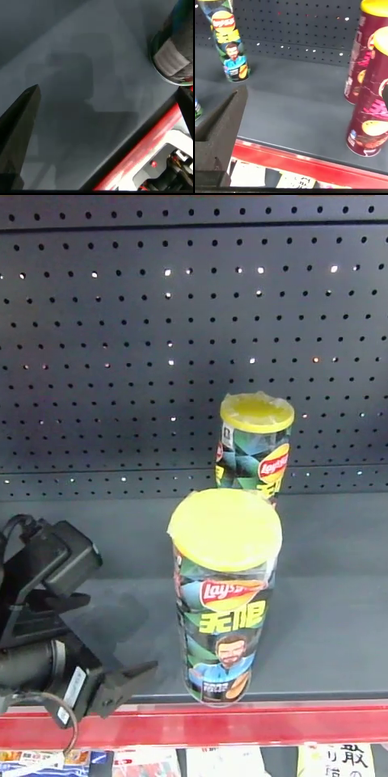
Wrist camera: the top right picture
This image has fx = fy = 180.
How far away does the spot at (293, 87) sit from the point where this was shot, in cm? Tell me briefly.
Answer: Approximately 44.4cm.
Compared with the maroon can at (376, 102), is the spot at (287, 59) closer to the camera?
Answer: No
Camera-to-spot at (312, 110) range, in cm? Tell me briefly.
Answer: Roughly 38.7cm.
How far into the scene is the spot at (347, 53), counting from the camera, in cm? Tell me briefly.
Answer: 47.3cm from the camera.
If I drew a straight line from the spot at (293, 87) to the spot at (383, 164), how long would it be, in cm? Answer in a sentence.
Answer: It's about 25.6cm.
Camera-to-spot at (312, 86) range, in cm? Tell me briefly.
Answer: 44.5cm from the camera.
